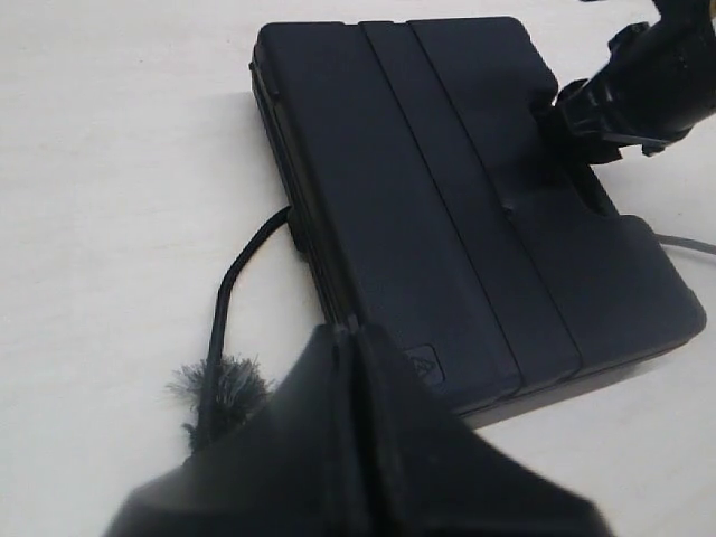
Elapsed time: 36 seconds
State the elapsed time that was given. The elapsed time is 36 seconds.
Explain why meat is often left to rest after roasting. Resting lets the juices settle back through the meat, so less is lost when it is carved.
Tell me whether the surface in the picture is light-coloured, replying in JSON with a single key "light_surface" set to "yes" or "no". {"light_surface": "yes"}
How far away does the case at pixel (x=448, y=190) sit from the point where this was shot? Around 0.328 metres.
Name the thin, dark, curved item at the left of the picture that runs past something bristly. A black cable
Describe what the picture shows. A flat black case with grooves across its top lies on a pale surface, with cables beside it, a frayed tuft near one cable, and dark gripper parts in view.
